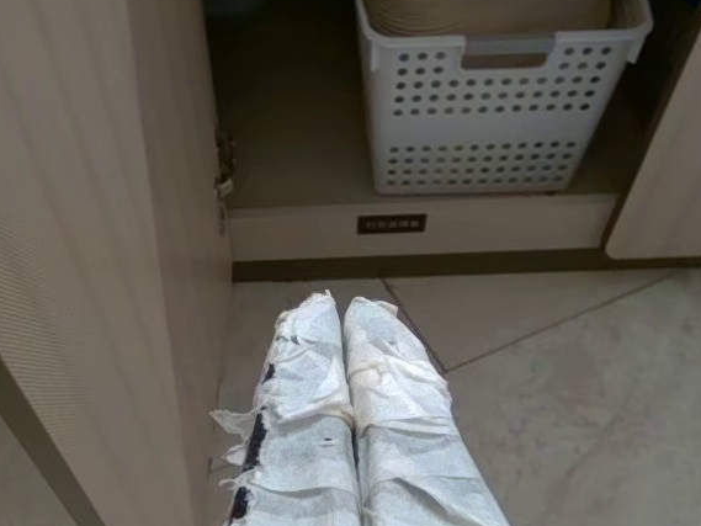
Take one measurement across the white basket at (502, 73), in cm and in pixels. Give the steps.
Real size ≈ 24.6 cm
Edge pixels: (368, 97), (638, 50)
Size in the image = √((638 - 368)² + (97 - 50)²) = 274 px
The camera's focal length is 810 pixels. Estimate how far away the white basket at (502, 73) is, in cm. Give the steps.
Distance = focal length · real size / size in the image = 810 · 24.6 / 274 = 72.7 cm
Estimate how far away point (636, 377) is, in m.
0.84
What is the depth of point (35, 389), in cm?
32.1
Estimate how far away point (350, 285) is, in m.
0.93
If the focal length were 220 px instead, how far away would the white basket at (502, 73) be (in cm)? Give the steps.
Distance = focal length · real size / size in the image = 220 · 24.6 / 274 = 19.8 cm
